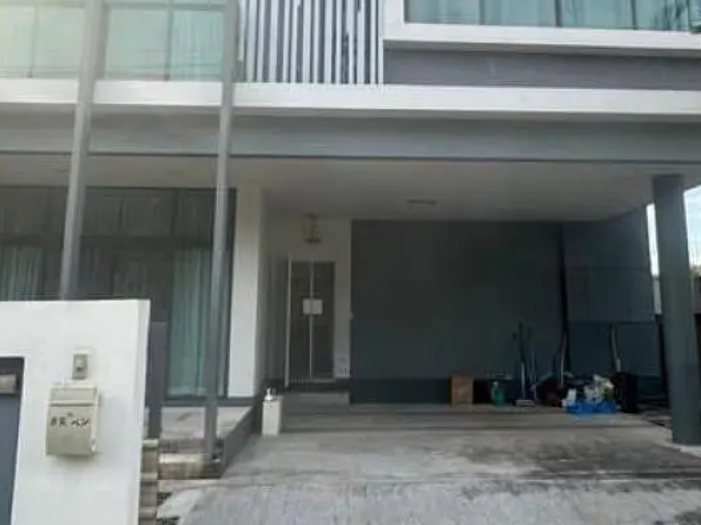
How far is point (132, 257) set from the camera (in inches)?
365

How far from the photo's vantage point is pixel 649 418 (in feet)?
32.0

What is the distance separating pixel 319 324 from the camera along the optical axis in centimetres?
1186

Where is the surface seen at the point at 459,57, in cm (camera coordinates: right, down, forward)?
(126, -237, 725)

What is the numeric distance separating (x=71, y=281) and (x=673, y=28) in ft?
23.0

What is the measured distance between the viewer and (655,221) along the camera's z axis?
8.38 metres

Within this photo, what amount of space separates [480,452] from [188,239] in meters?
4.79

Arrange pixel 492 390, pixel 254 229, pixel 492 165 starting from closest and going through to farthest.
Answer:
pixel 492 165
pixel 254 229
pixel 492 390

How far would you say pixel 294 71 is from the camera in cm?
722

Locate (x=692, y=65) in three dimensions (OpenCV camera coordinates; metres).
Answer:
(4.00, -2.32, 7.28)

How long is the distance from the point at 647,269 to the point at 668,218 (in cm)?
492

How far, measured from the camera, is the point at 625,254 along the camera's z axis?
1244 centimetres

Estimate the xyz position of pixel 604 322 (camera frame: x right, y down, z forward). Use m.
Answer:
(4.69, 1.03, 11.98)

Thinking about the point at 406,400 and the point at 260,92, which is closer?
the point at 260,92

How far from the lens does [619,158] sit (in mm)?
7323

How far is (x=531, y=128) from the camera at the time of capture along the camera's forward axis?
725cm

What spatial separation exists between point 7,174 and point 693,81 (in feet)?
28.5

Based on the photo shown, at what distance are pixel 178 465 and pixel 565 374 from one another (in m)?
7.60

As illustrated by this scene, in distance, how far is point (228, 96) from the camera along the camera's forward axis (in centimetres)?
668

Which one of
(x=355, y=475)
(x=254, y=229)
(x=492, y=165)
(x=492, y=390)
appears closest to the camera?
(x=355, y=475)

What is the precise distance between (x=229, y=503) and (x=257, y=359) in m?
3.49

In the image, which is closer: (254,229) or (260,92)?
(260,92)
